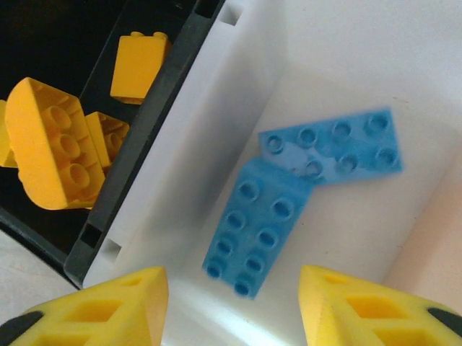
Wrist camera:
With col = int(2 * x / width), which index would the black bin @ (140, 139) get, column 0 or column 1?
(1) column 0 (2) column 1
(1)
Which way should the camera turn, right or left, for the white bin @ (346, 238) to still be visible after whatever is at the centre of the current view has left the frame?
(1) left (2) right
(2)
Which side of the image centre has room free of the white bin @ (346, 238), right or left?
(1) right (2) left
(2)
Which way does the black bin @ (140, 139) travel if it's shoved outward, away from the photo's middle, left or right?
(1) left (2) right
(1)
